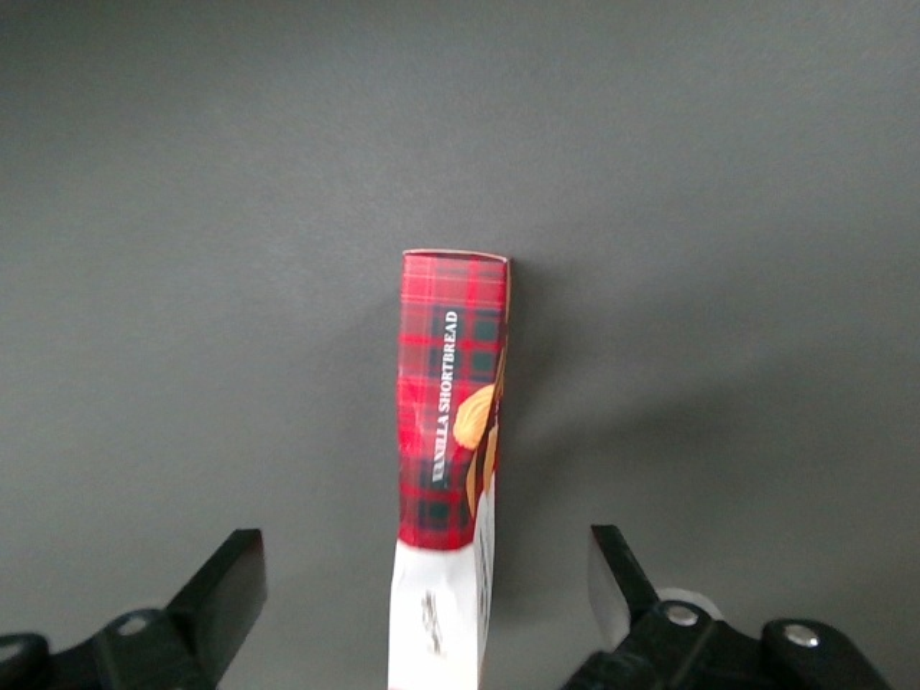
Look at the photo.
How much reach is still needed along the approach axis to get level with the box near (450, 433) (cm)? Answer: 5.7 centimetres
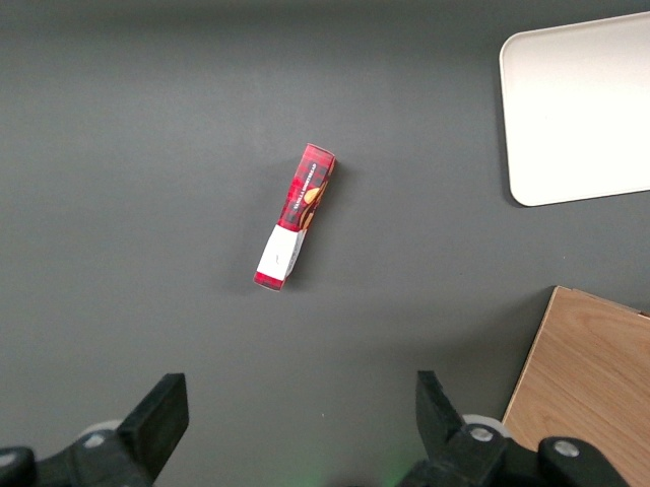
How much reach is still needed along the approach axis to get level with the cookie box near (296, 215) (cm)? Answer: 39.4 centimetres
